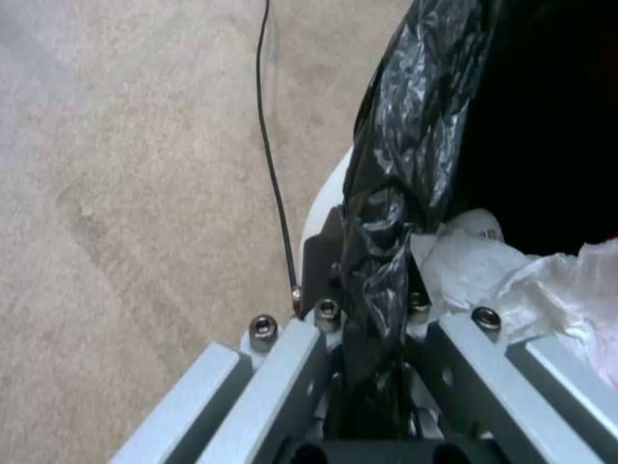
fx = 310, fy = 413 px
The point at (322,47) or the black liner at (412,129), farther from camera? I'd go with the point at (322,47).
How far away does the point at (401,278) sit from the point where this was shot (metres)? About 0.099 metres from the camera.
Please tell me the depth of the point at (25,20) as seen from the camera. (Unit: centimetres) About 69.0 centimetres from the camera.
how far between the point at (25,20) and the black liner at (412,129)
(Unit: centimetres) Roughly 94.6 centimetres.
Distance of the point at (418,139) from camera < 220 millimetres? yep
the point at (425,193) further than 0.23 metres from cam nope
